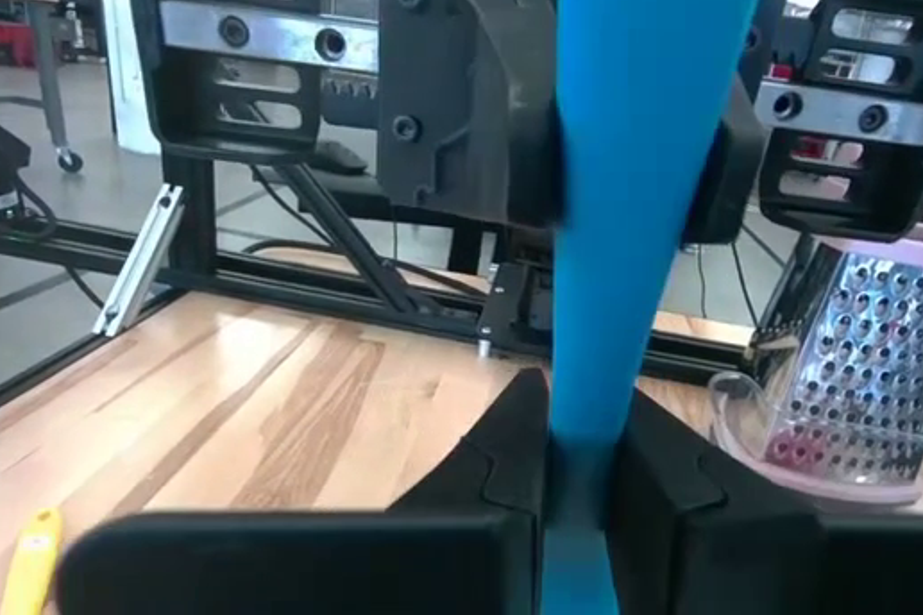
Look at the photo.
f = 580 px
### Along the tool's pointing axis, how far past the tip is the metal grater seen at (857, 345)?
10.6 in or so.

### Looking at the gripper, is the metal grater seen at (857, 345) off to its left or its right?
From what I can see, right.

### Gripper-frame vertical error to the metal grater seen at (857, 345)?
Go 4.7 in down.

